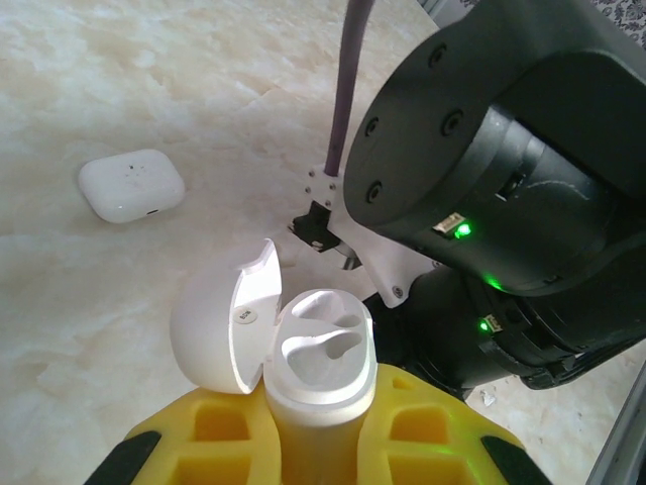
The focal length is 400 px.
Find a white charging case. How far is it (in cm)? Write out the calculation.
Pixel: (126, 187)
Endpoints: (86, 198), (176, 171)
Size in pixels = √((176 − 86)² + (198 − 171)²) = 94 px
Real size ≈ 5.8 cm
Distance from the camera = focal length × real size / size in pixels = 400 × 5.8 / 94 = 24.7 cm
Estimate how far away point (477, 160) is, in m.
0.081
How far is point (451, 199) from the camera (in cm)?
8.6
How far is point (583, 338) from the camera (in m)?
0.134
